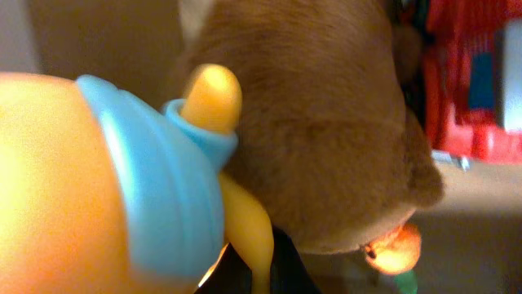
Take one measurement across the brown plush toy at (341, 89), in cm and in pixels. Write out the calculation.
Physical size ≈ 8.2 cm
Opposite edges: (231, 175), (408, 38)
Apparent size = √((408 − 231)² + (175 − 38)²) = 224 px
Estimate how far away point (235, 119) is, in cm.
9.0
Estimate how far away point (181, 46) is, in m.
0.157
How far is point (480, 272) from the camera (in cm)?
14.1
